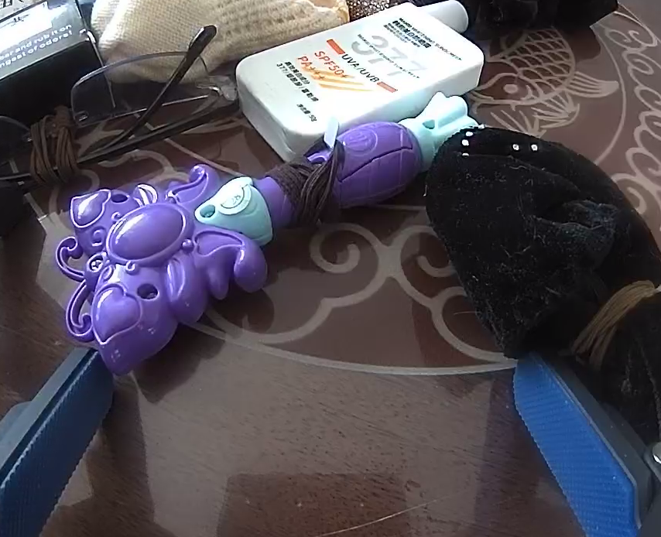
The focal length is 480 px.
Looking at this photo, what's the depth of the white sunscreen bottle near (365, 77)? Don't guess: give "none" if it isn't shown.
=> about 0.149 m
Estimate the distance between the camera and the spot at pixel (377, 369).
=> about 0.119 m
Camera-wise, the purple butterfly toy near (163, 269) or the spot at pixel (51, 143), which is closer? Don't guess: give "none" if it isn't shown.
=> the purple butterfly toy near (163, 269)
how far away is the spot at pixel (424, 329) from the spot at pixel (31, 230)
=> about 0.126 m
